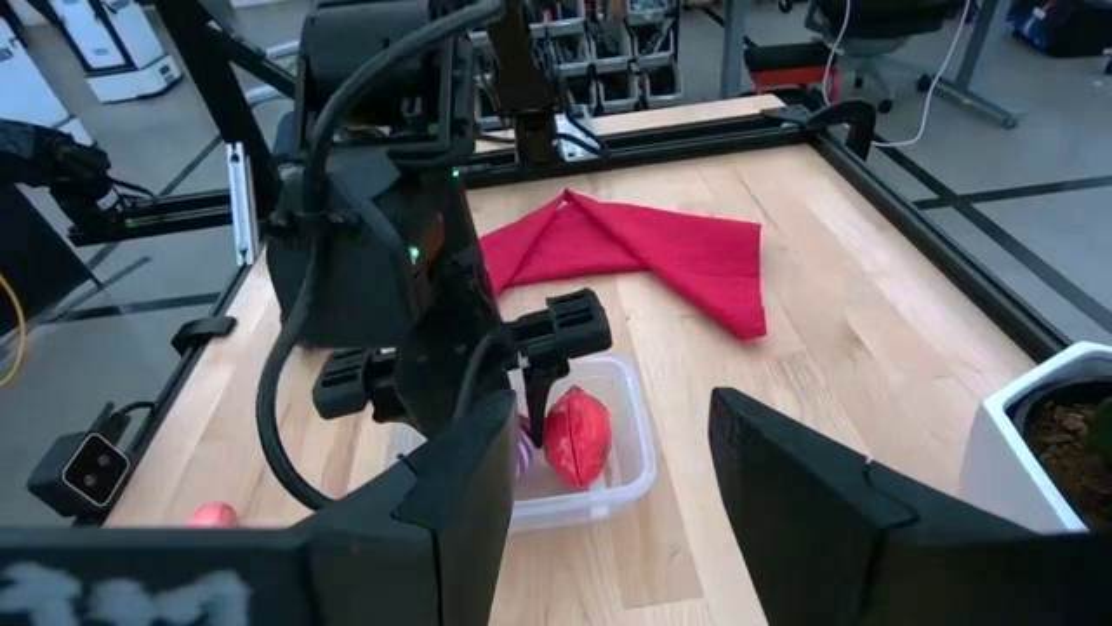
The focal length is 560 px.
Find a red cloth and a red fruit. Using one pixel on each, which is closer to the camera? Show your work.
Red cloth: pixel (584, 237), depth ≈ 62.3 cm
Red fruit: pixel (577, 419), depth ≈ 38.2 cm
Comparison: 38.2 < 62.3
Closer to the camera: red fruit
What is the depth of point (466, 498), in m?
0.07
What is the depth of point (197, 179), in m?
3.01
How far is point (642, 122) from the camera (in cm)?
85.8
